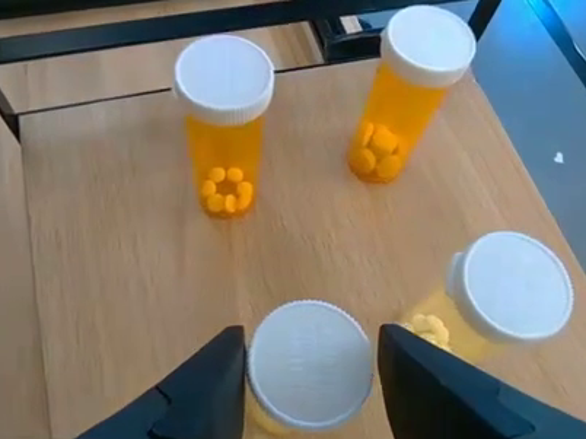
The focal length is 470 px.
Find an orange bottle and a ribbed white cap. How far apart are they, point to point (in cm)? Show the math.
Orange bottle: pixel (225, 70), depth ≈ 12.4 cm
Ribbed white cap: pixel (429, 38), depth ≈ 13.4 cm
Difference in the image plane ≈ 5.9 cm
Depth difference = 13.4 - 12.4 = 1.0 cm
Total distance = sqrt(difference in the image plane^2 + depth difference^2) = sqrt(5.9^2 + 1.0^2) = 6.0 cm
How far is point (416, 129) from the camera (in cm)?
15.9
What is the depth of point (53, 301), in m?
0.158
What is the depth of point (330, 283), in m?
0.166
